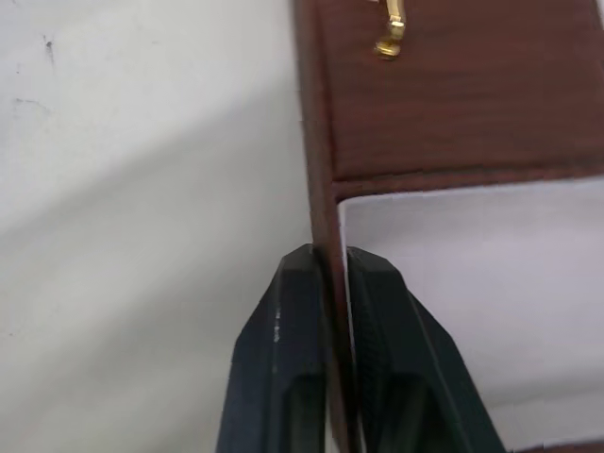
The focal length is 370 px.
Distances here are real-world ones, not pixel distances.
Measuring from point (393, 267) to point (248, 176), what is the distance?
0.163 feet

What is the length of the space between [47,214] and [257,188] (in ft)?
0.19

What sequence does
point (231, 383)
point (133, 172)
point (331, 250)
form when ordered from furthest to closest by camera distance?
point (133, 172)
point (331, 250)
point (231, 383)

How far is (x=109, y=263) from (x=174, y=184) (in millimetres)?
28

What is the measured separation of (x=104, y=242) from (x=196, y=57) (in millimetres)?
61

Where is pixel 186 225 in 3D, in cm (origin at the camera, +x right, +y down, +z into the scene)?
(-3.2, 0.0, 10.4)

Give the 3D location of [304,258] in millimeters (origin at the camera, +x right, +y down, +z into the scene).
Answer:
(1, 8, 86)

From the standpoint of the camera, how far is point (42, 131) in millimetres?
104

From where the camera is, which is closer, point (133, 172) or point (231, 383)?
point (231, 383)

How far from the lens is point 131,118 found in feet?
0.35

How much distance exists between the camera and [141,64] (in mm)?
110

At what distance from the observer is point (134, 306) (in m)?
0.10

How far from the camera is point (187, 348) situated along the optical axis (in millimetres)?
98

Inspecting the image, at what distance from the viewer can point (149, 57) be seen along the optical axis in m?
0.11

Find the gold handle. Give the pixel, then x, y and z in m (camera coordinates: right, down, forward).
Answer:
[391, 25], at (0.023, -0.050, 0.092)

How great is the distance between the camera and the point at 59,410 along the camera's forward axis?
0.09 meters

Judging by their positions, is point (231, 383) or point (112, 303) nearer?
point (231, 383)

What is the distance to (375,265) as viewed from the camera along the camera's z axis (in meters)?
0.08
